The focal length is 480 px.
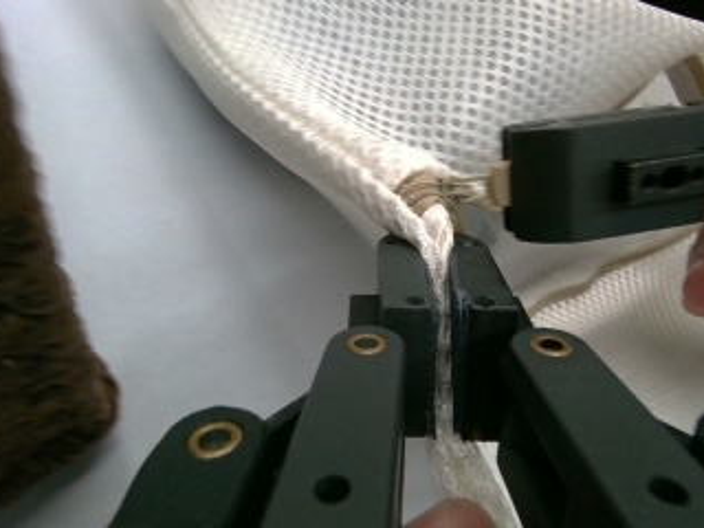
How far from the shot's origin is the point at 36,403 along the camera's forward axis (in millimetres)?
87

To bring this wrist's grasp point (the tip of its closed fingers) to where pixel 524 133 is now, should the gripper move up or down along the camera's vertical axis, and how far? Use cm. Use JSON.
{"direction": "up", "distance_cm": 2.4}

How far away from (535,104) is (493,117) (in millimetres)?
13

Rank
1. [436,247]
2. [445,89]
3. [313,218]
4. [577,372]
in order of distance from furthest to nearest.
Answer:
[313,218]
[445,89]
[436,247]
[577,372]

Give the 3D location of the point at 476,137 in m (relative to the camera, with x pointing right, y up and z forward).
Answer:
(0.034, 0.035, 0.129)

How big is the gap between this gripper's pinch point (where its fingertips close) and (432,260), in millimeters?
15

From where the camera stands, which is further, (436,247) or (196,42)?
(196,42)

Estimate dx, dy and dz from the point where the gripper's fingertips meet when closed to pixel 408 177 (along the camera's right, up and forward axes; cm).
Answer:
(-0.4, 2.1, -0.8)

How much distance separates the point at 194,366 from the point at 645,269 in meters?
0.160

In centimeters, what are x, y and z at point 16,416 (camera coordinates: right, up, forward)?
(-5.8, -2.7, 8.6)

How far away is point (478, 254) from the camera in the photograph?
96 mm

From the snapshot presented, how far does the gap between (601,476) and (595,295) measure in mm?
137

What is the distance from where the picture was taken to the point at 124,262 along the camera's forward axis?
0.148 meters

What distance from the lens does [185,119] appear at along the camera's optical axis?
193 mm

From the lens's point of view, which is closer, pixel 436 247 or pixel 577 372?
pixel 577 372

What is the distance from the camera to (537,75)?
0.128 m

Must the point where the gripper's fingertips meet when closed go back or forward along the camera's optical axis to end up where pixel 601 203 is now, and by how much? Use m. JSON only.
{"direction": "back", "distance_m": 0.032}

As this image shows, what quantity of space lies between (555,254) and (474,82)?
67 mm

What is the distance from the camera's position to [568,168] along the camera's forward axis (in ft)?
0.250

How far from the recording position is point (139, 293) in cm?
14.3

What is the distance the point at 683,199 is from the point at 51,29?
236mm

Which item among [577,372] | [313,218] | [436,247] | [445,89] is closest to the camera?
[577,372]

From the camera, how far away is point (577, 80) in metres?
0.129

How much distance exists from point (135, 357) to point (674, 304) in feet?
0.594

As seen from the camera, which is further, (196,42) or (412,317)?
(196,42)

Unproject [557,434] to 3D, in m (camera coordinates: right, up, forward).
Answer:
(0.025, -0.020, 0.056)

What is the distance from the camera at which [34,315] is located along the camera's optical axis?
7.1 cm
